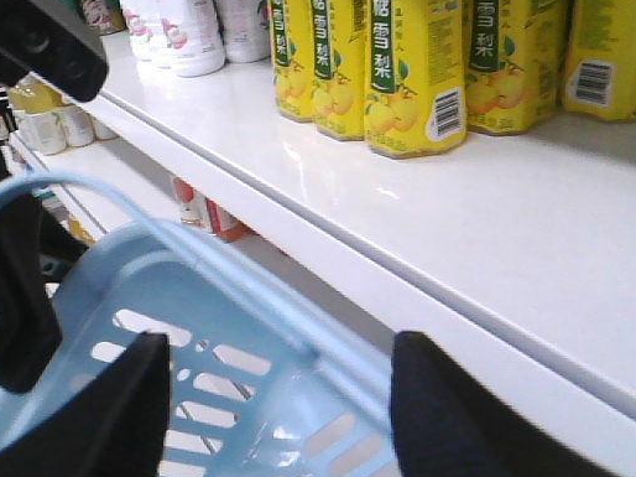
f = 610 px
### What is the current distance between the fingertips and the basket at (279, 429)? (Unit: cm) Round it.
27 cm

